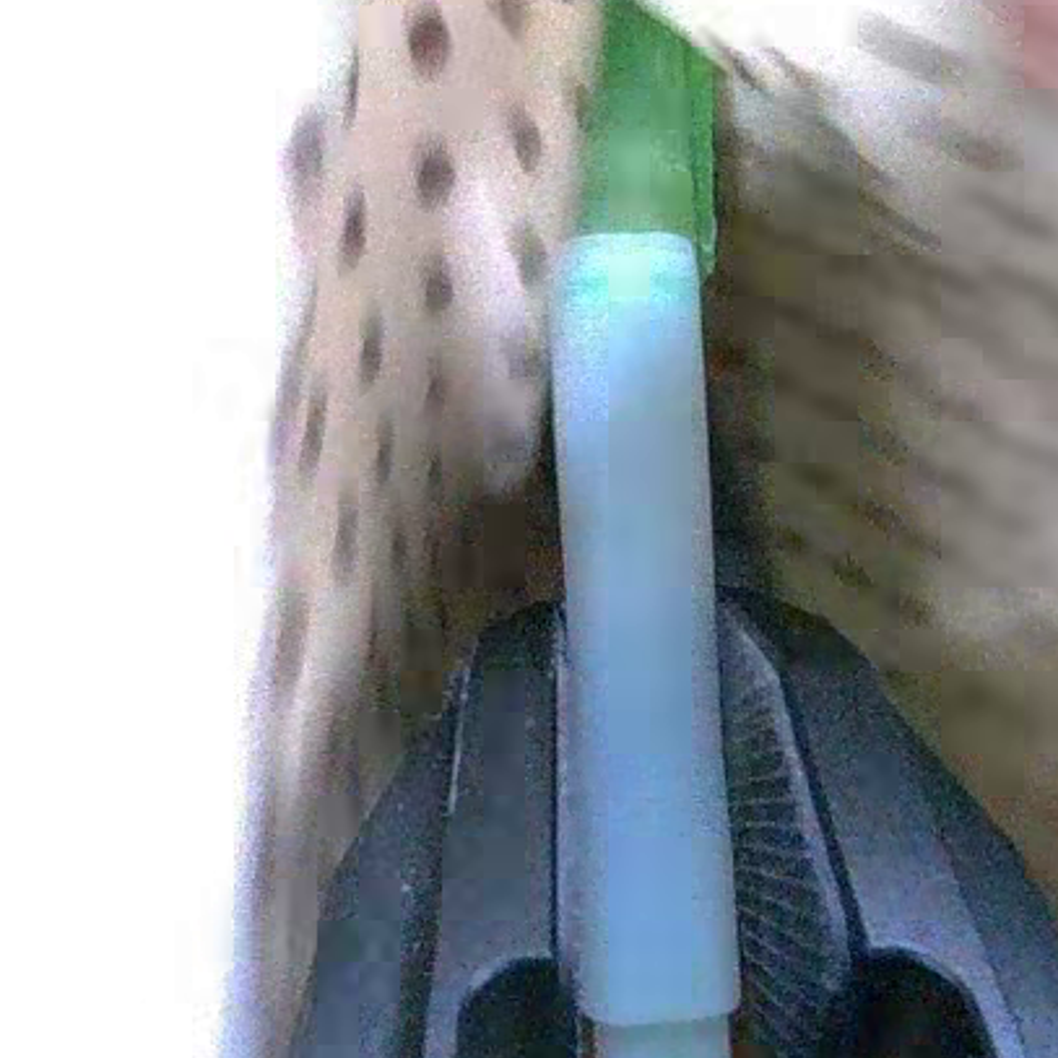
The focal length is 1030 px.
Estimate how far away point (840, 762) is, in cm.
6.9
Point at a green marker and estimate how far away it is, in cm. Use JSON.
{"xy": [640, 575], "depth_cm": 8.7}
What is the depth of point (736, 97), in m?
0.092
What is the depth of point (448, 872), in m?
0.063
